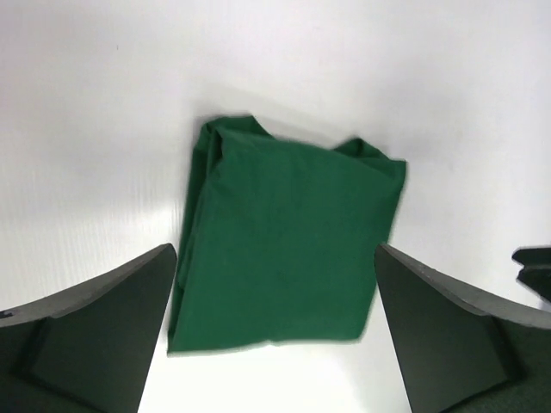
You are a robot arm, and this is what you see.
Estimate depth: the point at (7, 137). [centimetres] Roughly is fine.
26 centimetres
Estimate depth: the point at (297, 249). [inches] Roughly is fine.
14 inches
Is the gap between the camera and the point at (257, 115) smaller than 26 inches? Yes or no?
Yes
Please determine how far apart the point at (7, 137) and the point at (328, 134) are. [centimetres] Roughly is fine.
29 centimetres
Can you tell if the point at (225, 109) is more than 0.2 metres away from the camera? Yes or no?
Yes
